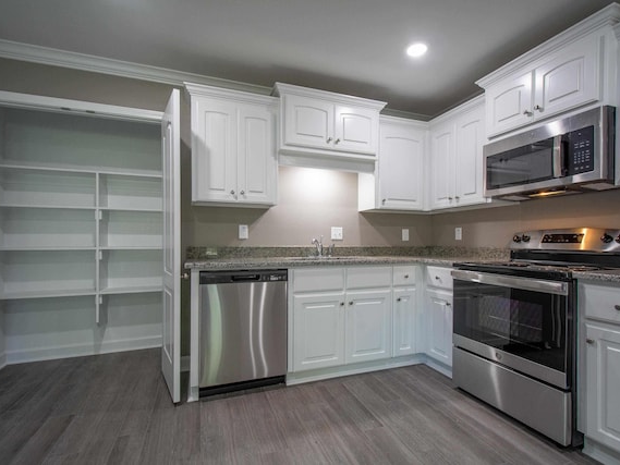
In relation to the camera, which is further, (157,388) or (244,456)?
(157,388)

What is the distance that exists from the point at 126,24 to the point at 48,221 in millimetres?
1918

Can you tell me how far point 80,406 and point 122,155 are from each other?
7.23 ft

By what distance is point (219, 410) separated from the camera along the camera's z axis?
6.59ft

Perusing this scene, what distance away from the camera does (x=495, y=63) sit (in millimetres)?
2530

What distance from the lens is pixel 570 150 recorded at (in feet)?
6.23

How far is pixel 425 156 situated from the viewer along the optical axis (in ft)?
10.3

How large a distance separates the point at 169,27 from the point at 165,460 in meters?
2.56

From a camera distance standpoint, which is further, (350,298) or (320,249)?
(320,249)

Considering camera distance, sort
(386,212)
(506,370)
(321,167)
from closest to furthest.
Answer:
(506,370)
(321,167)
(386,212)

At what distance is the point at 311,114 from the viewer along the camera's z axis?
263cm

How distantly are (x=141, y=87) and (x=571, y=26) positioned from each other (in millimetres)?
3104

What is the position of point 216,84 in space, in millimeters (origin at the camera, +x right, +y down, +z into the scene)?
(-834, -1315, 2770)

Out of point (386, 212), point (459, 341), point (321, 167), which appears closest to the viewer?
point (459, 341)

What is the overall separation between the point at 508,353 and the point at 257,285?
5.43ft

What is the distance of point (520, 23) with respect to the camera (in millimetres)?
2043

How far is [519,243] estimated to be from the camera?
8.31ft

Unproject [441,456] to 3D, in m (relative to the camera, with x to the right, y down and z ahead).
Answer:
(0.66, 1.13, 1.59)

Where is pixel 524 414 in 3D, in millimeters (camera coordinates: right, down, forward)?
(1228, 1043, 1828)

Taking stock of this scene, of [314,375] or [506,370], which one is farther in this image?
[314,375]

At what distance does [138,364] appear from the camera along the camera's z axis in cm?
274

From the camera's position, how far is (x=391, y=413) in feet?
6.52

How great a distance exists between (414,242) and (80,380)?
3.31m
